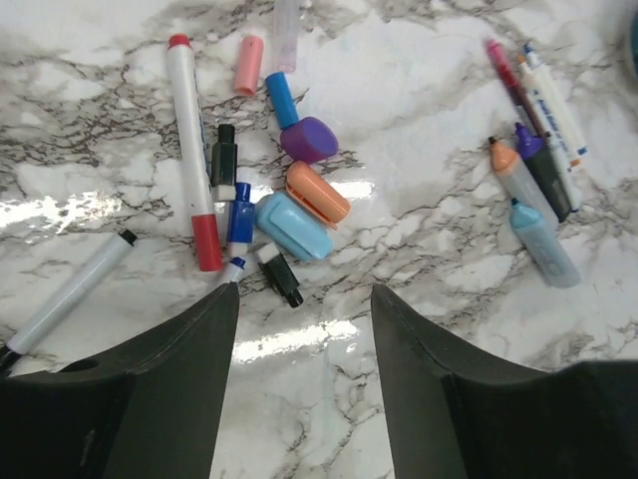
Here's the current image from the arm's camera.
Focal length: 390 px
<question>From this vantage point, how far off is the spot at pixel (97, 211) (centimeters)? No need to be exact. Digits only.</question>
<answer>19</answer>
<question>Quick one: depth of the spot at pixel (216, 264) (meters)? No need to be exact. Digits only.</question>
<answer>0.21</answer>
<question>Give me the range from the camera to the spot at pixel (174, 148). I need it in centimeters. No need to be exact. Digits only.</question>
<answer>21</answer>
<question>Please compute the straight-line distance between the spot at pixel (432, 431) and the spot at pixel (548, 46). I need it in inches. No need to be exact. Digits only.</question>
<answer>15</answer>
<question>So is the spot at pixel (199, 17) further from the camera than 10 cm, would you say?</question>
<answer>yes</answer>
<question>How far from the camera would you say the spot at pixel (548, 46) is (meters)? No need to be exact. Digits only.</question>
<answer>0.34</answer>
